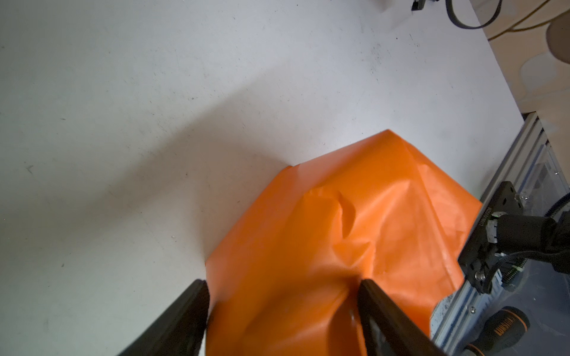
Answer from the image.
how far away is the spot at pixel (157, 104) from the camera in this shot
Somewhere near 18.2 cm.

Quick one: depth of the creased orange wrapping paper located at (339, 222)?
Maybe 8.7 cm.

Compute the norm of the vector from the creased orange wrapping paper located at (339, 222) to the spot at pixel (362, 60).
Around 26.5 cm.

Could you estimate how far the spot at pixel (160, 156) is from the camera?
I'd estimate 18.0 cm.

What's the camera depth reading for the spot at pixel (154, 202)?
Maybe 17.6 cm.

